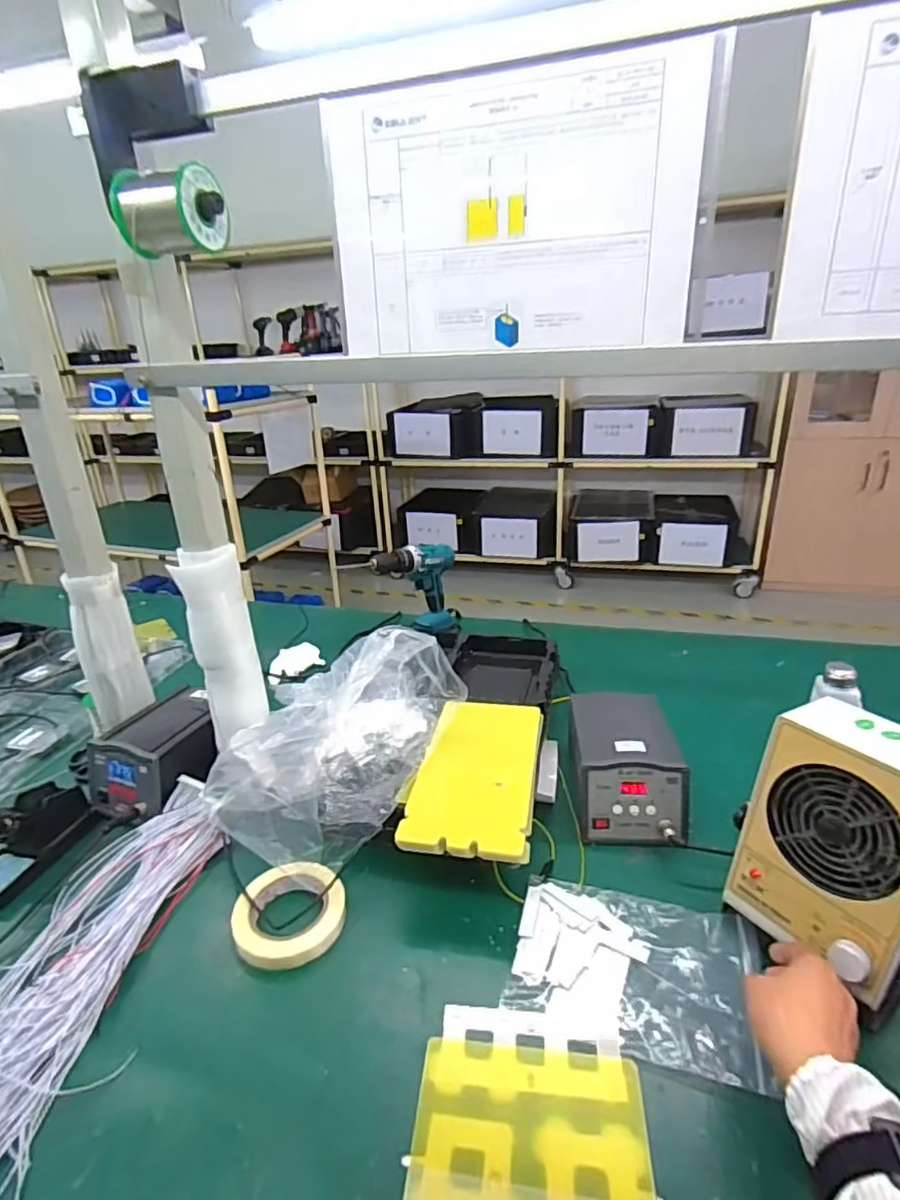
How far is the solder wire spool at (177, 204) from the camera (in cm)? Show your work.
Edge pixels: (109, 208), (228, 208)
Real size ≈ 11.0 cm
Apparent size = 228 - 109 = 119 px
Focal length ≈ 600 px
Depth = focal length · real size / apparent size = 600 · 11.0 / 119 = 55.5 cm
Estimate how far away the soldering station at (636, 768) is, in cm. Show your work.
Edge pixels: (629, 693), (629, 846)
Real size ≈ 20.0 cm
Apparent size = 846 - 693 = 153 px
Depth = focal length · real size / apparent size = 600 · 20.0 / 153 = 78.4 cm
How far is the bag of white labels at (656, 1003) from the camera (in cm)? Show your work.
Edge pixels: (500, 1003), (770, 1068)
Real size ≈ 27.2 cm
Apparent size = √((770 - 500)² + (1068 - 1003)²) = 278 px
Depth = focal length · real size / apparent size = 600 · 27.2 / 278 = 58.7 cm
